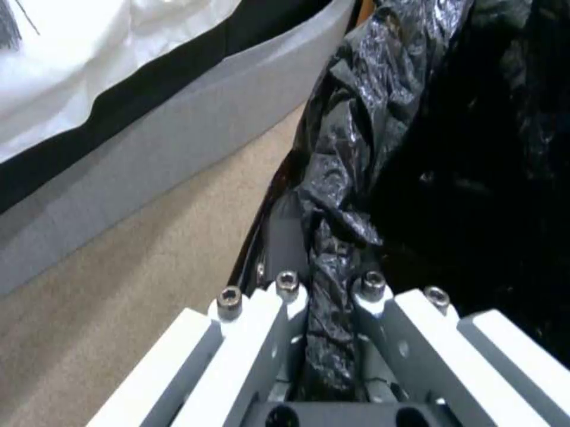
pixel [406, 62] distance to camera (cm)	15.7
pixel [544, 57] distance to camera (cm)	15.9
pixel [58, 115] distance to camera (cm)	30.4
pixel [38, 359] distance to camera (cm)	43.6
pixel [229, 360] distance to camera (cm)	7.1
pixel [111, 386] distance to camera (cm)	43.8
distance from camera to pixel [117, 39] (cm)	32.4
